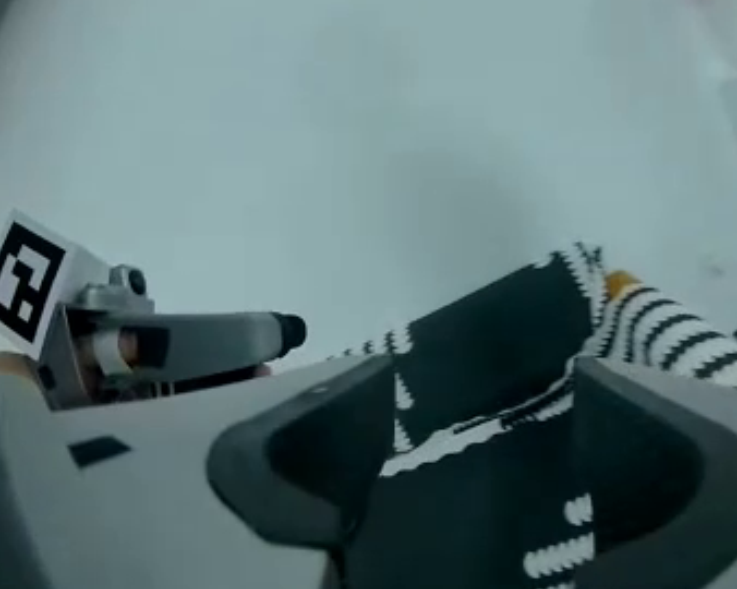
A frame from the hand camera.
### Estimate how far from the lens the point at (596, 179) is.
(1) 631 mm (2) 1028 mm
1

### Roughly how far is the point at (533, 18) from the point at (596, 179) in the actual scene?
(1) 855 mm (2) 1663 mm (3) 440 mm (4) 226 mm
3

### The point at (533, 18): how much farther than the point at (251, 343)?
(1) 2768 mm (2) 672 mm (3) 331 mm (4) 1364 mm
3

